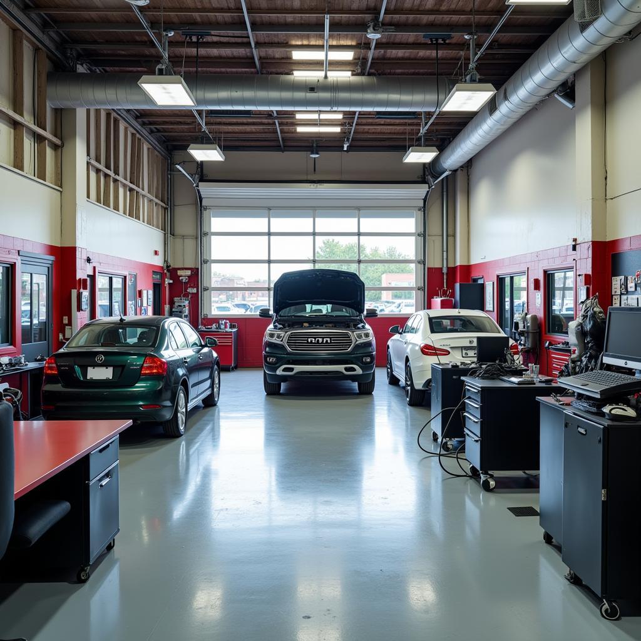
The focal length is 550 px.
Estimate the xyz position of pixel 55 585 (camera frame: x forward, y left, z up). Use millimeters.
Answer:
(3002, 1455, -1455)

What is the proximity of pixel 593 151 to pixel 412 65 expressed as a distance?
3.69m

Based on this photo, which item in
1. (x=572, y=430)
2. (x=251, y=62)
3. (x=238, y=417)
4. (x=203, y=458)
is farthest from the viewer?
(x=251, y=62)

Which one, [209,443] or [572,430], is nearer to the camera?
[572,430]

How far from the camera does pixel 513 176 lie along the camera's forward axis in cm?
1146

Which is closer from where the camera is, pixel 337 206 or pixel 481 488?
pixel 481 488

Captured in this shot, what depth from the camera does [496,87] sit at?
10734mm

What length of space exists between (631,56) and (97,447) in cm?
810

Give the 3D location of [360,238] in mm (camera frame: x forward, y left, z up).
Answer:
(15391, -1118, 2298)

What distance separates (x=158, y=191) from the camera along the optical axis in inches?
576

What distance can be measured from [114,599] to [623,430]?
2.72 m

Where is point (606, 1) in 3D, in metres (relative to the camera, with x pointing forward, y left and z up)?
(6.02, -3.15, 3.51)

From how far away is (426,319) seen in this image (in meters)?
8.16

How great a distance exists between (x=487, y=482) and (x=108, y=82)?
8145mm

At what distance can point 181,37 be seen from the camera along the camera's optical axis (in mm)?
8773

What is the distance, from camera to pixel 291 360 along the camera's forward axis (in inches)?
351

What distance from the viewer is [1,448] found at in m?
1.99

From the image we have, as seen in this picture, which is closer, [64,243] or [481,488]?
[481,488]

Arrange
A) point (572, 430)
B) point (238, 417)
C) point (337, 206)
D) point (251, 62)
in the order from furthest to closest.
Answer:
point (337, 206) → point (251, 62) → point (238, 417) → point (572, 430)

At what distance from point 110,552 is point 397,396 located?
6636 millimetres

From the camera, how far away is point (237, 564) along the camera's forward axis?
10.7ft

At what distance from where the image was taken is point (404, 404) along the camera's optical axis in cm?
870

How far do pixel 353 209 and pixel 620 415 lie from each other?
43.2ft
